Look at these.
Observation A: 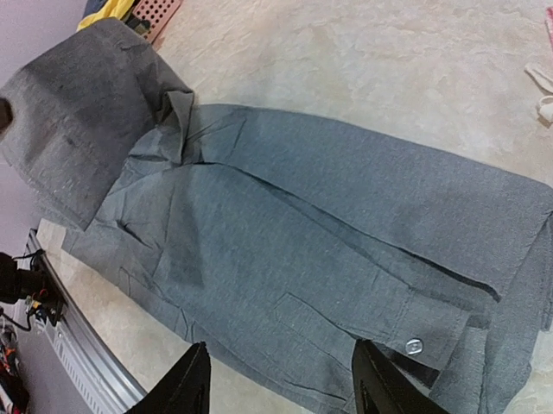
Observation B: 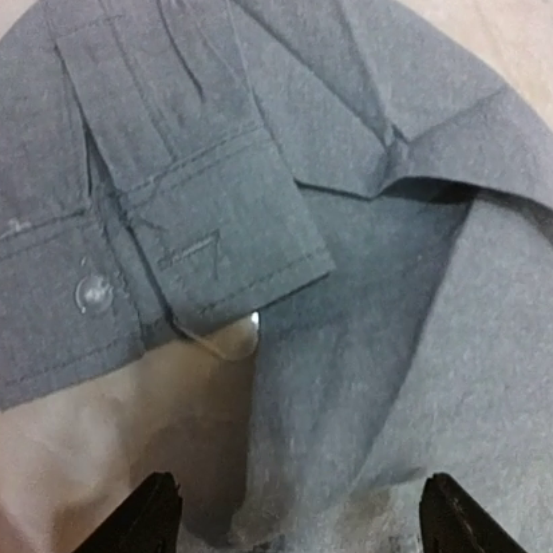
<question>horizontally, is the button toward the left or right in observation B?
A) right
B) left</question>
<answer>B</answer>
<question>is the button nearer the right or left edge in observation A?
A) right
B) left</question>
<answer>A</answer>
